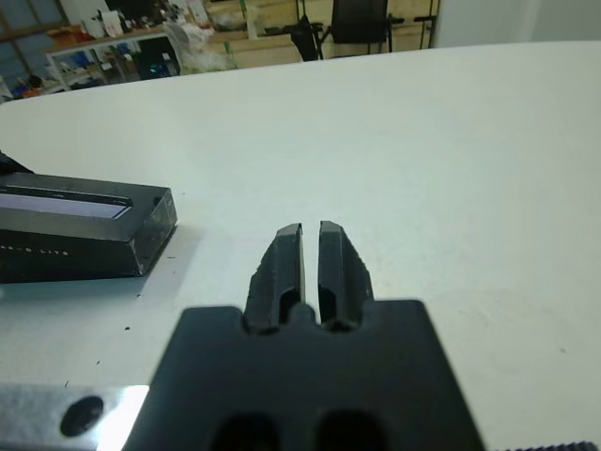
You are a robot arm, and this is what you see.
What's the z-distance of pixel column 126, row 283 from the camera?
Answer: 159 mm
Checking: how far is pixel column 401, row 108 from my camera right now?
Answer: 324 mm
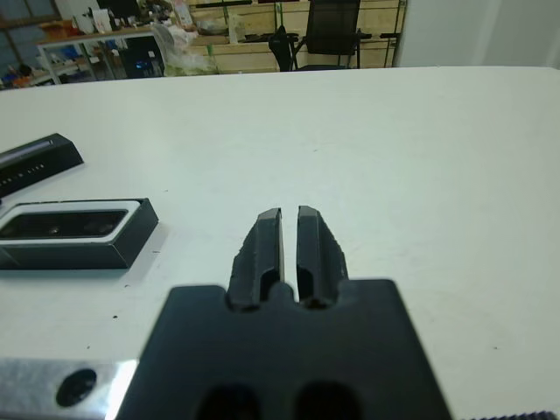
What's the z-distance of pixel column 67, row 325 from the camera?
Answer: 136 mm
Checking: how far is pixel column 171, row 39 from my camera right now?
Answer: 2249 mm
